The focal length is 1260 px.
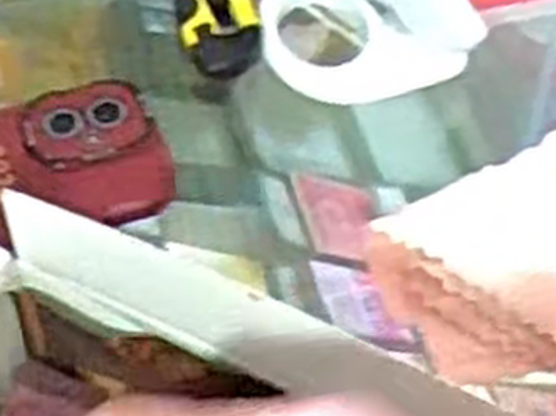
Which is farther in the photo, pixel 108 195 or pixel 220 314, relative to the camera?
pixel 108 195

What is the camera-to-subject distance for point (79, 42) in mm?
856

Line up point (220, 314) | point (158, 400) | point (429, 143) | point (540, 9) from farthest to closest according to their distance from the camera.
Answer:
point (429, 143) > point (540, 9) > point (158, 400) > point (220, 314)

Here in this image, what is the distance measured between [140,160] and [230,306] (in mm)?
215

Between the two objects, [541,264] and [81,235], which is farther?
[541,264]

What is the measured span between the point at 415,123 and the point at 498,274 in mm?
450

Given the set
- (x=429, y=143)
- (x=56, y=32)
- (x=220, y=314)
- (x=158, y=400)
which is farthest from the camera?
(x=429, y=143)

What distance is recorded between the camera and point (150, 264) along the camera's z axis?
40.0 cm

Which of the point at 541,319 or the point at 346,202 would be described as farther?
the point at 346,202

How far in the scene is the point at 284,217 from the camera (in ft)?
2.671

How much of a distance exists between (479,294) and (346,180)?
14.35 inches

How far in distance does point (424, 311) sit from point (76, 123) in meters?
0.191

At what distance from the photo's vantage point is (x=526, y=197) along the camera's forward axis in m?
0.560

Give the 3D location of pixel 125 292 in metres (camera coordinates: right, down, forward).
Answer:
(-0.051, 0.028, 0.416)

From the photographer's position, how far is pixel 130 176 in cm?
59.1

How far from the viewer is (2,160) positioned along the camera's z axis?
23.29 inches

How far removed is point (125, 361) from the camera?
0.437 metres

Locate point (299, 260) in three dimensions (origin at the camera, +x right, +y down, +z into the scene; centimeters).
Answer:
(1.4, 3.4, 80.1)

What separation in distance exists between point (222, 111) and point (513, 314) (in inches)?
15.29

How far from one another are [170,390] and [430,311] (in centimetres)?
15.3

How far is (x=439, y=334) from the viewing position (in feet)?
1.797

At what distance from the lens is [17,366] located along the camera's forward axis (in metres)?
0.476

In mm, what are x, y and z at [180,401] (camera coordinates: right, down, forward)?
(-34, 68, 438)
